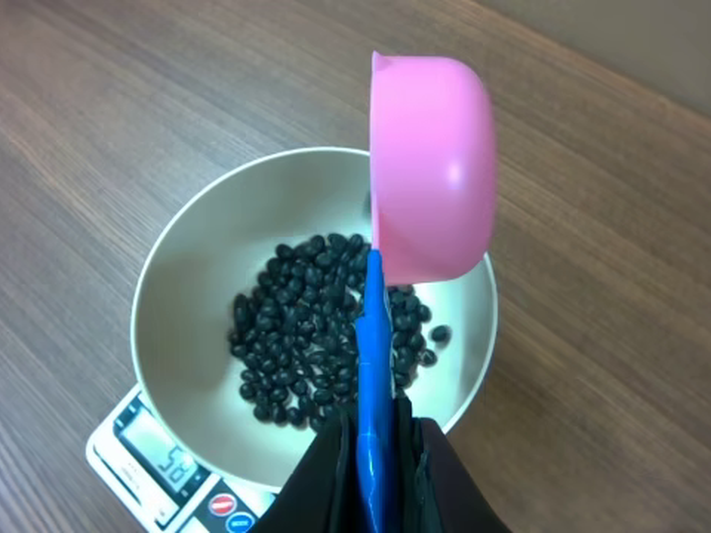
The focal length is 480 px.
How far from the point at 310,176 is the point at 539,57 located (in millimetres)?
266

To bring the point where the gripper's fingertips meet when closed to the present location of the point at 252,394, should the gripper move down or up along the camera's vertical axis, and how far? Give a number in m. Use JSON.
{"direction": "down", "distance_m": 0.035}

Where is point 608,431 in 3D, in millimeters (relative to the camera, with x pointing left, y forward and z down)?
(-152, 279, 99)

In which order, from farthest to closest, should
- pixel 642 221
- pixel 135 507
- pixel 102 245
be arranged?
pixel 102 245
pixel 642 221
pixel 135 507

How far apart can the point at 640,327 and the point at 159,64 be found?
44.8 centimetres

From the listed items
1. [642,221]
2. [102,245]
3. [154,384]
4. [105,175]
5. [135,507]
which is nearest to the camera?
[154,384]

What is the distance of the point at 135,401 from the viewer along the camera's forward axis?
0.295m

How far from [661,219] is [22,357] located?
455 millimetres

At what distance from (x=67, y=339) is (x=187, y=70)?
0.820 ft

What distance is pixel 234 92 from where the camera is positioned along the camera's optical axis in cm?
41.9

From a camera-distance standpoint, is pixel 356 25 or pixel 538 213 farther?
pixel 356 25

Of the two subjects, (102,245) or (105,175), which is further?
(105,175)

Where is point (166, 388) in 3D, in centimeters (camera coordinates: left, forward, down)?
(8.6, 22.3, 5.6)

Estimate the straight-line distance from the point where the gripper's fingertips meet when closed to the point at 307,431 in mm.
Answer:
174

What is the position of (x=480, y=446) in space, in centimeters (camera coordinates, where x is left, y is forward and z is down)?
(-7.5, 28.3, 10.8)

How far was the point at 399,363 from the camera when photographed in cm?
26.5

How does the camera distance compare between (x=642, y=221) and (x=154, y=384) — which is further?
(x=642, y=221)

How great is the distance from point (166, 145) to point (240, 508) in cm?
28.4

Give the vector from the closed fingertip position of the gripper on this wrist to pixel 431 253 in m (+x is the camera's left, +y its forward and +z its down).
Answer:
(-0.016, 0.040, -0.038)

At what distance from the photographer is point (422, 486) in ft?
0.224

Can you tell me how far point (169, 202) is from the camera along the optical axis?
37.7cm

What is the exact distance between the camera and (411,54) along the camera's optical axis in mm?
420

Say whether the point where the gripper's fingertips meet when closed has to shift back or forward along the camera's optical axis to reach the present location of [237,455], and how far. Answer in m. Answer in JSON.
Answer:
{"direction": "forward", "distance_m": 0.127}

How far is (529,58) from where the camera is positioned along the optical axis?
40.7cm

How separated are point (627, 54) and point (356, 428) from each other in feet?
1.385

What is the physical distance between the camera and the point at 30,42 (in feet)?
1.538

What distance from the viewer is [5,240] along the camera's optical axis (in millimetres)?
376
